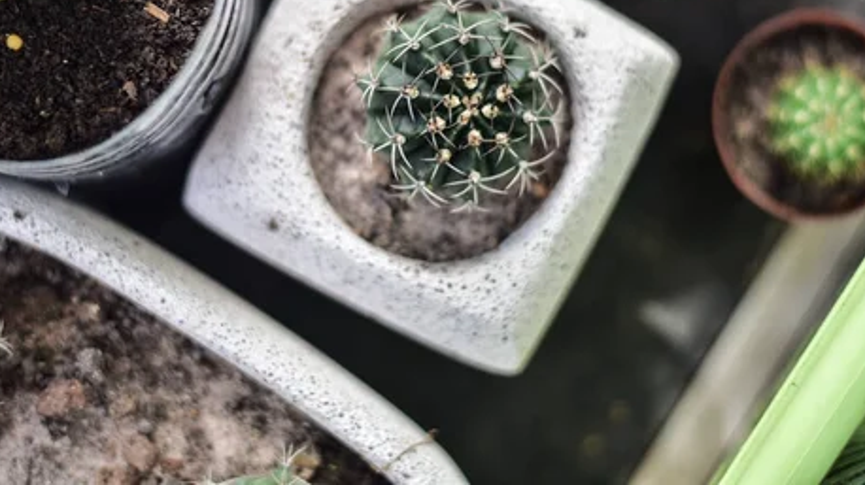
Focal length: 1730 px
Which one's nearer, the white cement planter at 291,197 or the surface at 841,0? Reply in plain English. That would be the white cement planter at 291,197.
How far does the round terracotta pot at 762,40 lie from the point of view of this shot (centimetres)? Reply in plain English. Approximately 46 cm.
Give an estimate of the distance between the white cement planter at 291,197 and the surface at 614,117. Report lengths in centimetres. Reply in plain English. The distance is about 8 cm.
From this vantage point, how far off is the surface at 803,293 (centimetres)? Reply in plain English. Maybe 46 cm.
Guess how far the surface at 614,117 is from the lens. Report lengths in centimetres. Reply in plain English. Approximately 40 cm.
How far is the surface at 87,265 from where the picture was taken (centimetres)? Reply in plain English. Looks like 41 cm.
